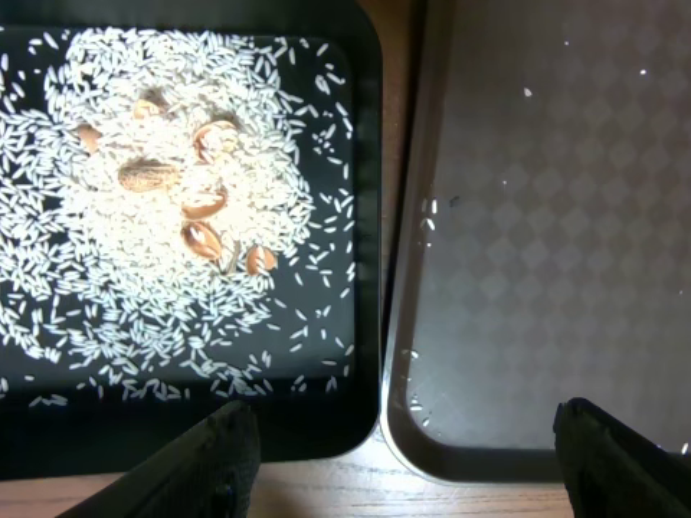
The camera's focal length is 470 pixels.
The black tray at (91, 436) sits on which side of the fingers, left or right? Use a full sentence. With the gripper as reference, the black tray at (91, 436) sits to the left.
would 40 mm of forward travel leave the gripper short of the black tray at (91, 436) yes
